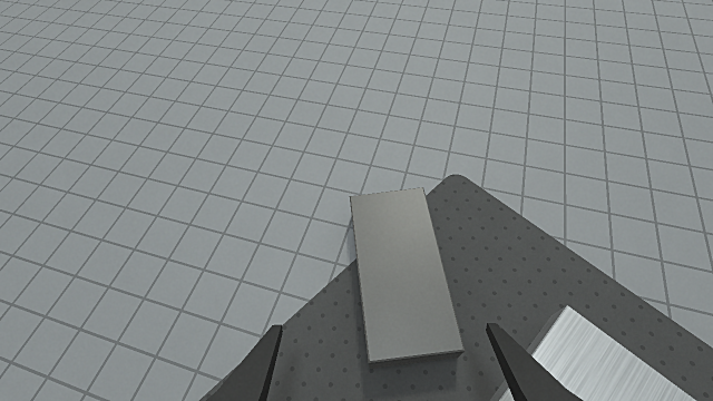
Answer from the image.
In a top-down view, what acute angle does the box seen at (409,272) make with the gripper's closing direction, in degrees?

84

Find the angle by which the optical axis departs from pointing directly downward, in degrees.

33

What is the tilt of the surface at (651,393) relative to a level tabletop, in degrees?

0

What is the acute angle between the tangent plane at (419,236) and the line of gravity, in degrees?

90

